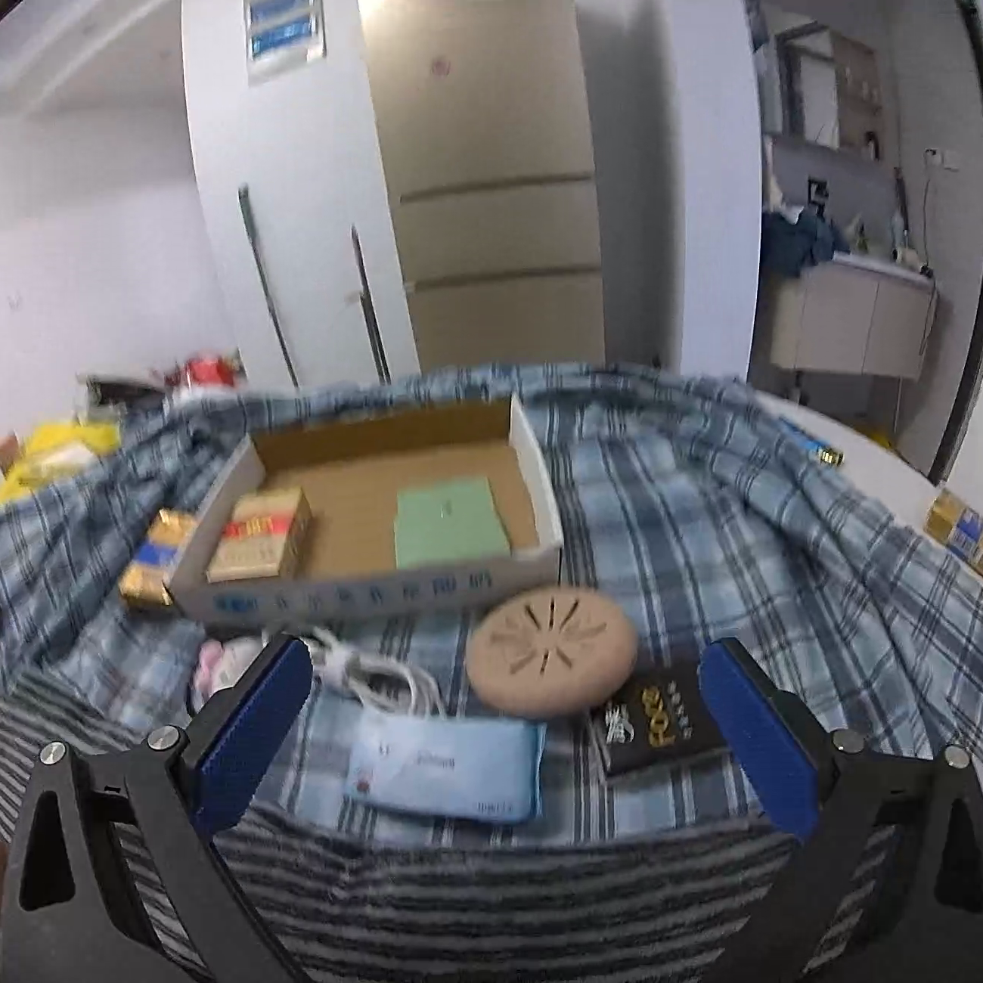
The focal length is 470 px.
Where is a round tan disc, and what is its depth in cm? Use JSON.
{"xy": [551, 662], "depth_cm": 19.5}
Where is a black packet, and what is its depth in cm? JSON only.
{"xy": [655, 727], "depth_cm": 17.2}
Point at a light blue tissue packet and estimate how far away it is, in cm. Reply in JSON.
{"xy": [448, 768], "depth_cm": 16.0}
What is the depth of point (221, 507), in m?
0.312
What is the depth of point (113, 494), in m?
0.384
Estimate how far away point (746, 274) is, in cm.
110.4
